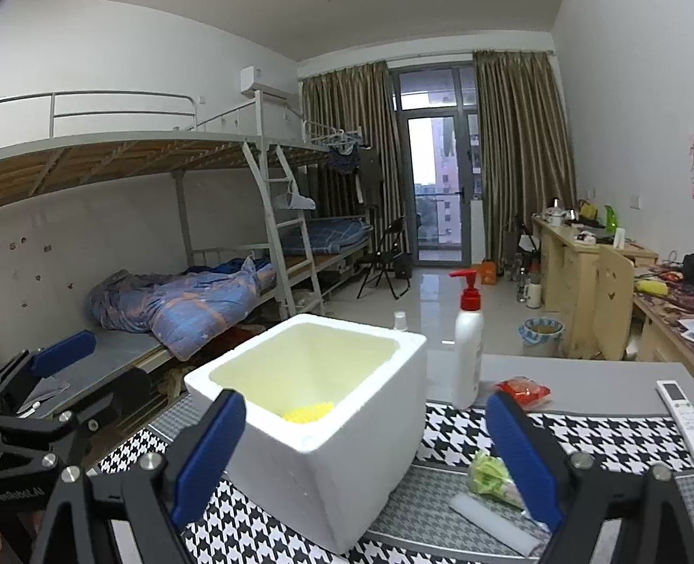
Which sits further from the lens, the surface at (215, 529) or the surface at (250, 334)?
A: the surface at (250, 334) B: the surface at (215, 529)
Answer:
A
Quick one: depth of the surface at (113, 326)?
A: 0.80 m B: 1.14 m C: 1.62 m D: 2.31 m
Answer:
C
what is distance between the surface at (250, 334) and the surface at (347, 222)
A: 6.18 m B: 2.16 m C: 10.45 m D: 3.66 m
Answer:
B
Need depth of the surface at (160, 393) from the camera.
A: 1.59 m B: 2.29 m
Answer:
A
